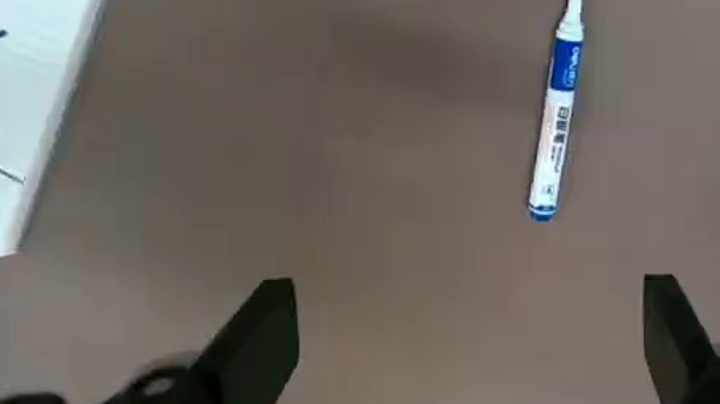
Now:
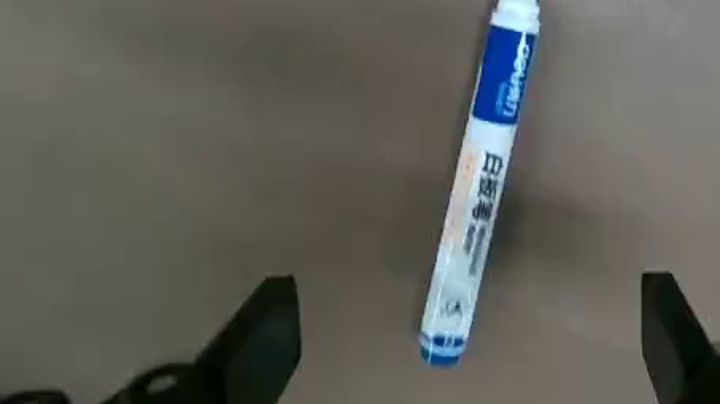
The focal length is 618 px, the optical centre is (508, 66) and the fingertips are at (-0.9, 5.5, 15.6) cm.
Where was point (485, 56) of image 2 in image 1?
[554, 55]
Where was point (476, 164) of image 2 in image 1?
[554, 113]
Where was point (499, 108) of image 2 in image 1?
[565, 83]
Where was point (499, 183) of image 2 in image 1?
[567, 123]
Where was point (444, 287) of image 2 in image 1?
[541, 179]
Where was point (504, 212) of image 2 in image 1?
[571, 135]
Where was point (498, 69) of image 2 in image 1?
[562, 62]
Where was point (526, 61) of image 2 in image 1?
[578, 56]
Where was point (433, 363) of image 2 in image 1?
[536, 219]
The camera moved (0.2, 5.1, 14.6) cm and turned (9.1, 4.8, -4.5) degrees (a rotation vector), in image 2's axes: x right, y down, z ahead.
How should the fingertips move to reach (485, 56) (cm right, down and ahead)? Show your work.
Match in image 1: (554, 55)
Lens distortion: small
Without the rotation = (554, 55) rotated by (-9.1, -4.8, 4.5) degrees = (499, 155)
Parallax in y = 155 - 56 = 99 px
Pixels from centre = 155 - 66 = 89 px
Depth = (focal length * move down - pixels from centre * move ahead) / parallax = (618 * 5.1 - 89 * 14.6) / 99 = (3151.8 - 1299.4) / 99 = 1852.4 / 99 = 18.7 cm
Right of the camera = (x - centre x) * depth / focal length = (485 - 508) * 18.7 / 618 = -0.7 cm
Down from the camera = (y - centre y) * depth / focal length = (56 - 66) * 18.7 / 618 = -0.3 cm
Offset = (right, down, depth) - fingertips = (-0.7, -0.3, 18.7) - (-0.9, 5.5, 15.6) = (0.2, -5.8, 3.1) cm
Between the fingers? no
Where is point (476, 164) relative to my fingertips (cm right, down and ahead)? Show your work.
Match in image 1: (554, 113)
Lens distortion: small
Without the rotation = (554, 113) rotated by (-9.1, -4.8, 4.5) degrees = (495, 215)
Parallax in y = 215 - 164 = 51 px
Pixels from centre = 215 - 66 = 149 px
Depth = (focal length * move down - pixels from centre * move ahead) / parallax = (618 * 5.1 - 149 * 14.6) / 51 = (3151.8 - 2175.4) / 51 = 976.4 / 51 = 19.1 cm
Right of the camera = (x - centre x) * depth / focal length = (476 - 508) * 19.1 / 618 = -1.0 cm
Down from the camera = (y - centre y) * depth / focal length = (164 - 66) * 19.1 / 618 = 3.0 cm
Offset = (right, down, depth) - fingertips = (-1.0, 3.0, 19.1) - (-0.9, 5.5, 15.6) = (-0.1, -2.5, 3.5) cm
Between the fingers? no
